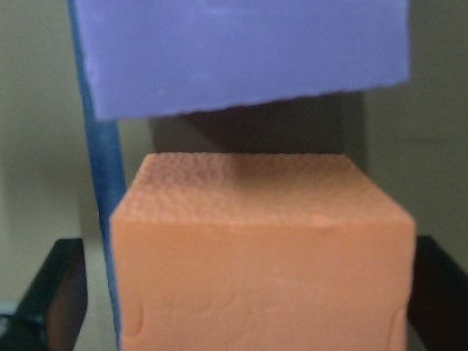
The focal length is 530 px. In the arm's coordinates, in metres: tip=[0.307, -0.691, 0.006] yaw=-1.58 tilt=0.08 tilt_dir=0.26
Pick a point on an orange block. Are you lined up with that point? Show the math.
Orange block: at (264, 280)
Spot straight below the gripper: (242, 249)
Error right in the picture ≈ 0.003 m
Error up in the picture ≈ 0.013 m (measured in the arm's xy plane; from this camera angle, the point appears below the landing spot)
Picture right, in the arm's axes = (cos(yaw), sin(yaw)) = (cos(-1.58), sin(-1.58)) = (-0.009, -1.000)
Picture up, in the arm's axes = (-sin(yaw), cos(yaw)) = (1.000, -0.009)
Move = error right * picture right + error up * picture up = 0.003 * (-0.009, -1.000) + 0.013 * (1.000, -0.009) = (0.013, -0.003) m
Target = tip + move = (0.307, -0.691) + (0.013, -0.003) = (0.320, -0.694) m
Length of the move = sqrt(0.013^2 + (-0.003)^2) = 0.013 m
Lined up (within 0.02 m)? 0.013 < 0.02, so yes
